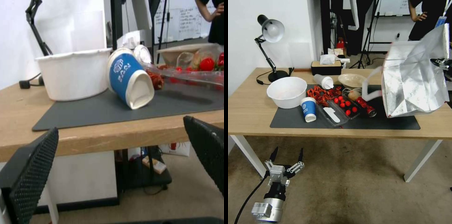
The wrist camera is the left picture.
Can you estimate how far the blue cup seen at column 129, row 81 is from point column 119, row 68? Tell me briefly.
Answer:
0.046 m
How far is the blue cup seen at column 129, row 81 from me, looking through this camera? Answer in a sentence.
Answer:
The depth is 0.285 m.
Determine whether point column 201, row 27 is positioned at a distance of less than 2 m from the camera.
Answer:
no
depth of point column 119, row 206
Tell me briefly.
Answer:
Looks like 1.039 m.
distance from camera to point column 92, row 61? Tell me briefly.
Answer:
Roughly 0.363 m.
